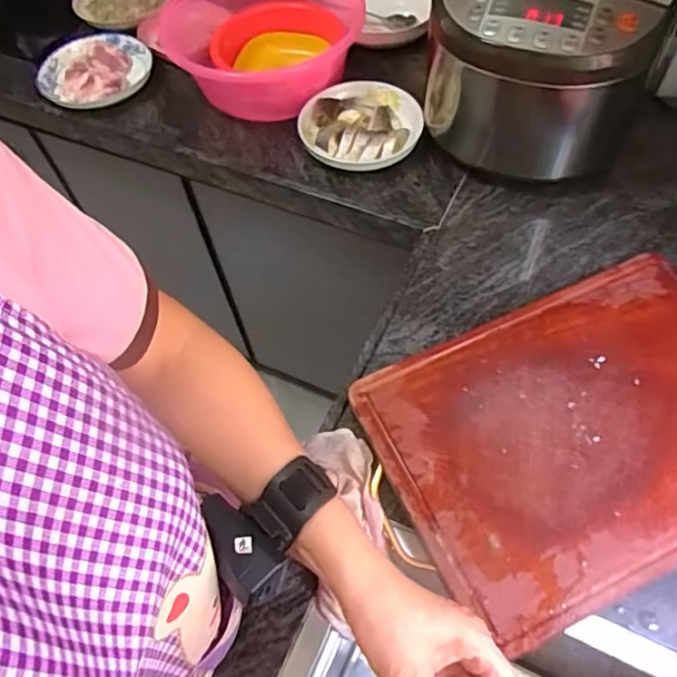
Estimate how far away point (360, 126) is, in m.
0.786
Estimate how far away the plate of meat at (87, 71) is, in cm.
90.0
